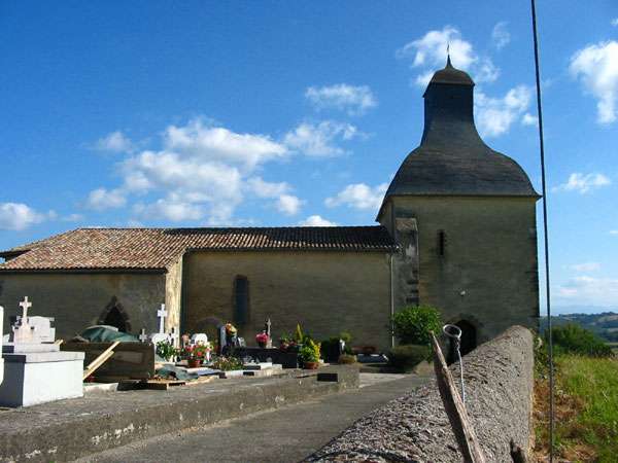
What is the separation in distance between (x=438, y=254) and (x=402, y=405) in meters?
24.0

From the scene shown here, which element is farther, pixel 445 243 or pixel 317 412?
pixel 445 243

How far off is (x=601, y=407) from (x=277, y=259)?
18678 mm

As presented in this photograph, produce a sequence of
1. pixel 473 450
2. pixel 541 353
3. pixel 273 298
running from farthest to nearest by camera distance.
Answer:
pixel 273 298 → pixel 541 353 → pixel 473 450

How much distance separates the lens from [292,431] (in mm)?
7465

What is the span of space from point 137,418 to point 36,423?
1150mm

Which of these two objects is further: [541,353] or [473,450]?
[541,353]

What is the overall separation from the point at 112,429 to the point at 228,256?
803 inches

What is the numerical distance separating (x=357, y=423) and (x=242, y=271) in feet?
75.3

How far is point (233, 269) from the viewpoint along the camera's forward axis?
26.4 meters

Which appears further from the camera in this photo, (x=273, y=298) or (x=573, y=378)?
(x=273, y=298)

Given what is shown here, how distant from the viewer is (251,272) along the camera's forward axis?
2631 cm

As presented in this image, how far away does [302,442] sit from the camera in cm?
672

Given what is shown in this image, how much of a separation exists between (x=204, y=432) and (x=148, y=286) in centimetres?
1697

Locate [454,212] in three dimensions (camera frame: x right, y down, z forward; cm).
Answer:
(646, -84, 2781)

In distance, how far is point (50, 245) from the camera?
26.8 metres

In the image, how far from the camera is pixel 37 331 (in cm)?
1120

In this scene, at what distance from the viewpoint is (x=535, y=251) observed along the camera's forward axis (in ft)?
90.7

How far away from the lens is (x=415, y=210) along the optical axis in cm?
2767

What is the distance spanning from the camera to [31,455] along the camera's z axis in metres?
5.15

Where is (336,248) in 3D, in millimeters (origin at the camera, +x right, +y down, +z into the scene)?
(1121, 698, 25781)

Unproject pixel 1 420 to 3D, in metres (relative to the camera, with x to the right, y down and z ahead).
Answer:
(-2.90, 1.78, 5.92)

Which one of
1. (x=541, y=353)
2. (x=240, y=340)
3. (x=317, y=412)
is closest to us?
(x=317, y=412)
